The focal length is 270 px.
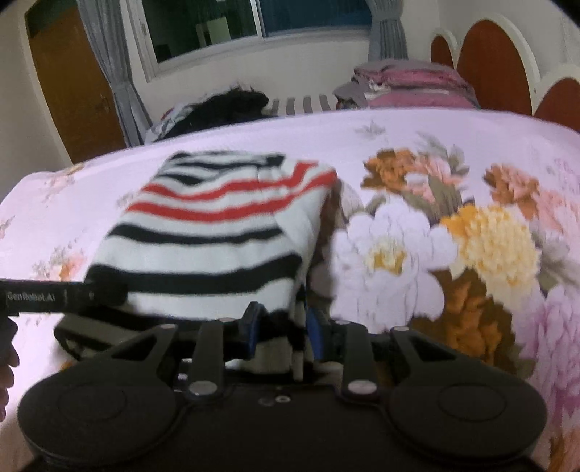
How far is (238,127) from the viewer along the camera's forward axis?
490 millimetres

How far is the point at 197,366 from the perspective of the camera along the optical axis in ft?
0.213

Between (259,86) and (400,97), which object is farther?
(259,86)

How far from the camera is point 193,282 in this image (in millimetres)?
181

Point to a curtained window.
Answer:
(232,25)

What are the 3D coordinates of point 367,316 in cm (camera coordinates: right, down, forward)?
(5.9, 5.0, 18.6)

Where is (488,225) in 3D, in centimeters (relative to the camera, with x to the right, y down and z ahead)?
(20.7, -2.2, 21.8)

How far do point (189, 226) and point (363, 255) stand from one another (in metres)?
0.152

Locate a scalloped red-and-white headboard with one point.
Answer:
[497,61]

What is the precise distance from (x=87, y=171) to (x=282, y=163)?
22.53 inches

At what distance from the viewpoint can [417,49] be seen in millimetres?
1289

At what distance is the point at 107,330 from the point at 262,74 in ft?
6.133

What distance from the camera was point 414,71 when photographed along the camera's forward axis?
2.540 feet

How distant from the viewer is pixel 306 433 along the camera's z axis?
0.044 meters

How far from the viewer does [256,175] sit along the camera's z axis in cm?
26.8

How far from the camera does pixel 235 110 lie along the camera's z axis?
46.49 inches

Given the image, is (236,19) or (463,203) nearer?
(463,203)

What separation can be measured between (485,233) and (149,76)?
2215 mm

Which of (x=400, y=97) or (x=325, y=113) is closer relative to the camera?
(x=325, y=113)
